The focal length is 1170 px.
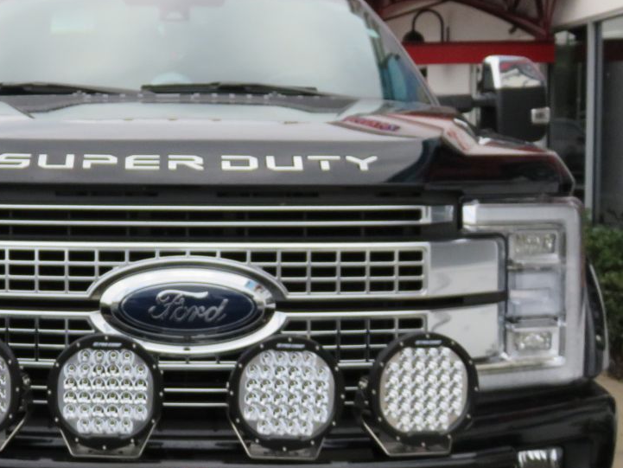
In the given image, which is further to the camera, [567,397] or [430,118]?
[430,118]

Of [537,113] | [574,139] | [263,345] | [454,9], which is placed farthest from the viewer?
[454,9]

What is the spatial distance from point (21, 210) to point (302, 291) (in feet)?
1.96

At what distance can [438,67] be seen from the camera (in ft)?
50.0

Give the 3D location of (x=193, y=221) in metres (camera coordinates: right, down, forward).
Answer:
(-0.24, -0.03, 2.37)

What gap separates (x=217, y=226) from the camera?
2.38 metres

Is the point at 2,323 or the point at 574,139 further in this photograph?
the point at 574,139

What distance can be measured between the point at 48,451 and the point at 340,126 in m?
1.01

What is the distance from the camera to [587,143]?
9.73 meters

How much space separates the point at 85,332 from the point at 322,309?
0.49 meters

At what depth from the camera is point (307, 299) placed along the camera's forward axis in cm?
240

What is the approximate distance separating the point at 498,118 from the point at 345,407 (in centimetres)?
166

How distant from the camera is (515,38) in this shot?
10956 millimetres

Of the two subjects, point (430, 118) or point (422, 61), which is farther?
point (422, 61)

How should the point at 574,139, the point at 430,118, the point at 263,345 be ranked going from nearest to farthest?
the point at 263,345
the point at 430,118
the point at 574,139

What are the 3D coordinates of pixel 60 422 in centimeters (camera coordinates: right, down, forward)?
(-49, 37, 222)

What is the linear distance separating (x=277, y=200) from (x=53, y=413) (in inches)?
24.5

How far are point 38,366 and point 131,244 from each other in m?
0.32

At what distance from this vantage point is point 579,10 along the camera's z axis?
388 inches

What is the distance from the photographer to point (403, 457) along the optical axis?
7.67 ft

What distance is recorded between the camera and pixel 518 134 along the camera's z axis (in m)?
3.75

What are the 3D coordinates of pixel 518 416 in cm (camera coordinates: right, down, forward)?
(42, 38, 250)

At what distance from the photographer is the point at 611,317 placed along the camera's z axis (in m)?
7.27
